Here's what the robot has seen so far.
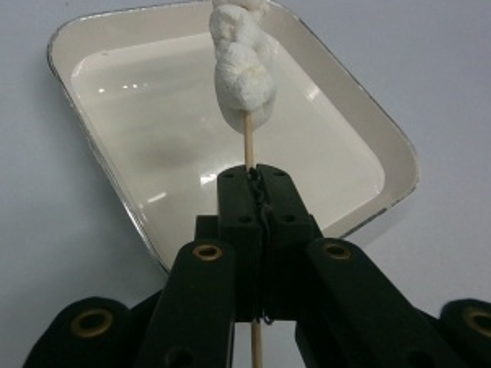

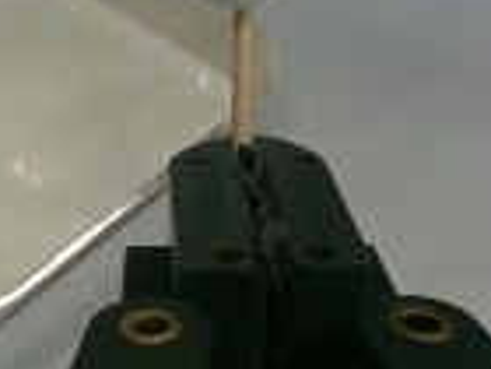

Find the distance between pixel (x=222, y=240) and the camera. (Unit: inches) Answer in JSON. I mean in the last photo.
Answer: {"value_in": 3.3}
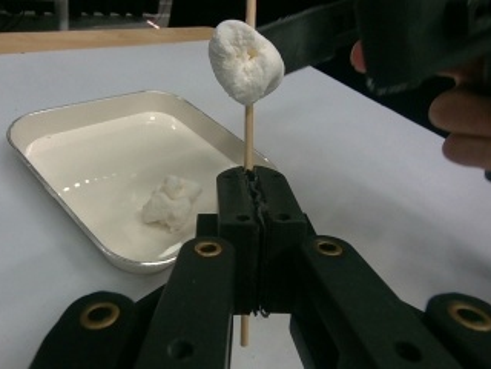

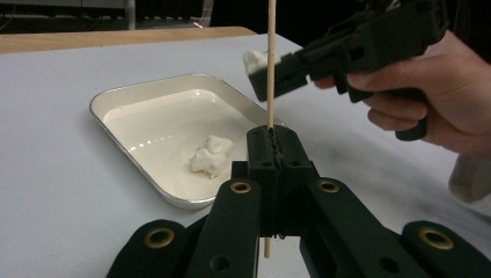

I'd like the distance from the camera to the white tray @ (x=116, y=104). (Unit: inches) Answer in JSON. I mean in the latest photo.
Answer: {"value_in": 9.4}
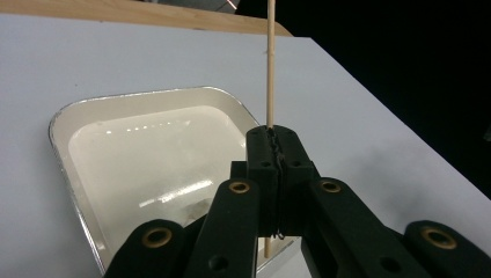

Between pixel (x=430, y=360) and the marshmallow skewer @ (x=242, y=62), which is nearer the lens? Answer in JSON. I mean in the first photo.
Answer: {"value": "pixel (x=430, y=360)"}
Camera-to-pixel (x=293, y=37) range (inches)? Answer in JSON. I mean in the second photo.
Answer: {"value_in": 10.9}
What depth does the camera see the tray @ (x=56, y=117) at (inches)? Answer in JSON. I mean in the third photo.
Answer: {"value_in": 9.1}
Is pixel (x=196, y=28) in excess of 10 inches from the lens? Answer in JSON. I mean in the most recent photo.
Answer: {"value": true}
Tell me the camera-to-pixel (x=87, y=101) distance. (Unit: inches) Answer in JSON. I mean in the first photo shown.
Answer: {"value_in": 6.3}
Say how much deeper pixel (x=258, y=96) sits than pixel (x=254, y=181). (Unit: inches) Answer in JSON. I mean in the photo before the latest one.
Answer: {"value_in": 4.8}
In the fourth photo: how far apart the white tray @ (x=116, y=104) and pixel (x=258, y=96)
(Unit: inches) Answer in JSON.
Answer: {"value_in": 5.5}
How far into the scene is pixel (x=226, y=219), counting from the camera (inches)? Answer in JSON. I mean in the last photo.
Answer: {"value_in": 2.4}
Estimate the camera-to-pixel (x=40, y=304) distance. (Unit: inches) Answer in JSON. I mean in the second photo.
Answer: {"value_in": 7.0}
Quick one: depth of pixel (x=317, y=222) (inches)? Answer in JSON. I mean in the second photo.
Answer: {"value_in": 3.4}
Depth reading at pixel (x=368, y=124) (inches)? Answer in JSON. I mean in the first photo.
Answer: {"value_in": 8.1}
